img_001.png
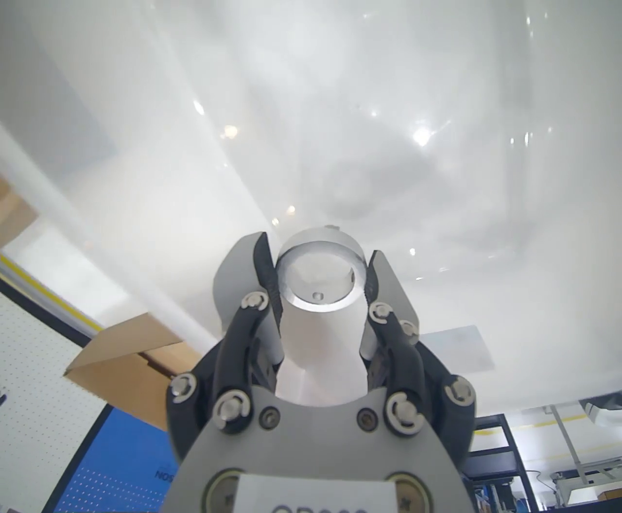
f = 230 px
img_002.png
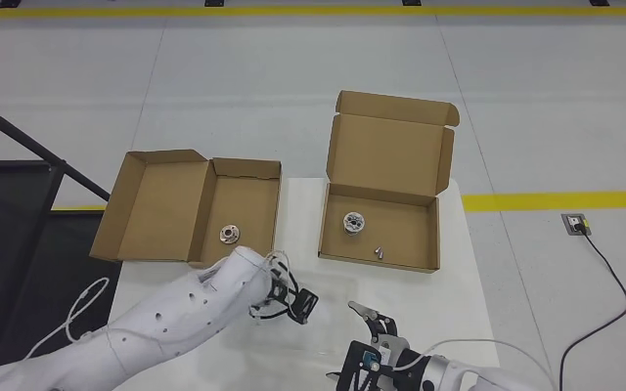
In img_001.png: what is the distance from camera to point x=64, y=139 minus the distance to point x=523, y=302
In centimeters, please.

-4.7

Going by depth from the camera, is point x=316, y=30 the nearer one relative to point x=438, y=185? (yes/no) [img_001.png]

Yes

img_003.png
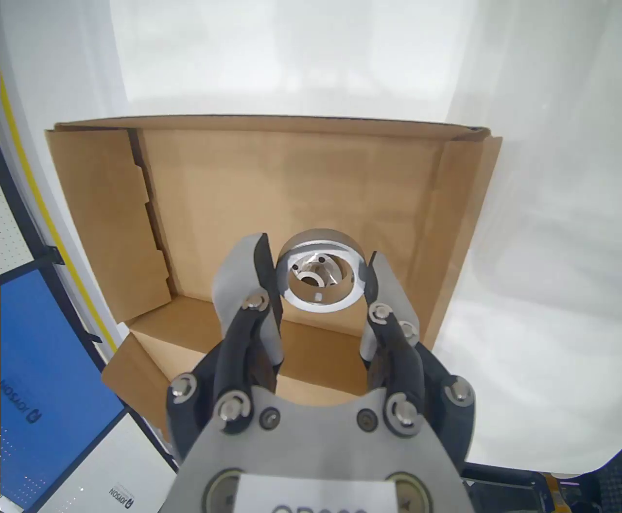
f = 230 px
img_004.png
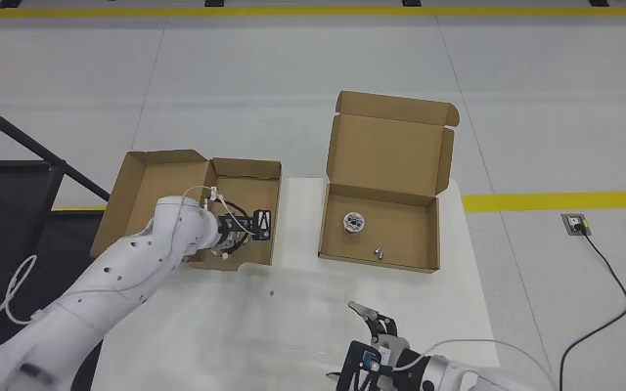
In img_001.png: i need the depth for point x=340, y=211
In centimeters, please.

16.1

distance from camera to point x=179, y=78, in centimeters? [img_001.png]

12.3

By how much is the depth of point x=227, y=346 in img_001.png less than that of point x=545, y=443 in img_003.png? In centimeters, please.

17.6

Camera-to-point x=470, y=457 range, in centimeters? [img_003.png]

29.4

